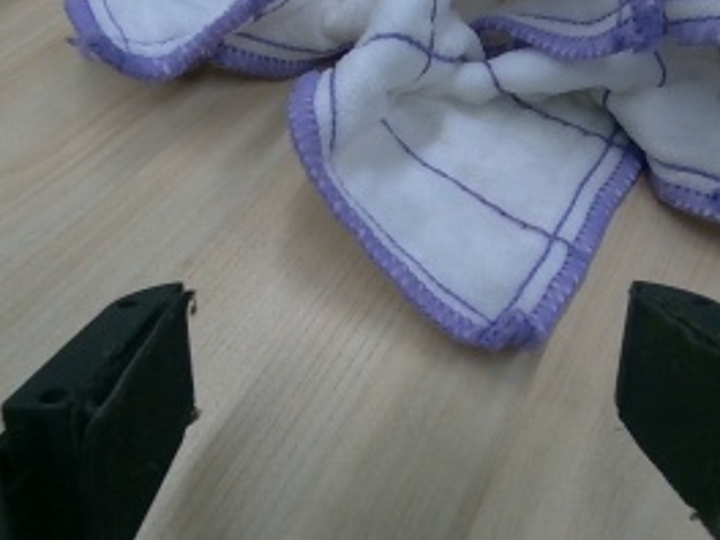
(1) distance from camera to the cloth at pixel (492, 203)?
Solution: About 6 in.
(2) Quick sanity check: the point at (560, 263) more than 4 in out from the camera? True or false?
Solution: True.
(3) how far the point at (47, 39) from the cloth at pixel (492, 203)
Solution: About 6 in.
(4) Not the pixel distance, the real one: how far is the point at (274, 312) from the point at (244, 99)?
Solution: About 3 in.
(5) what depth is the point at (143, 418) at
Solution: About 3 in.
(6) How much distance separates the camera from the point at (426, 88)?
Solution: About 6 in.
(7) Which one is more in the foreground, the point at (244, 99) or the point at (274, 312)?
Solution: The point at (274, 312).
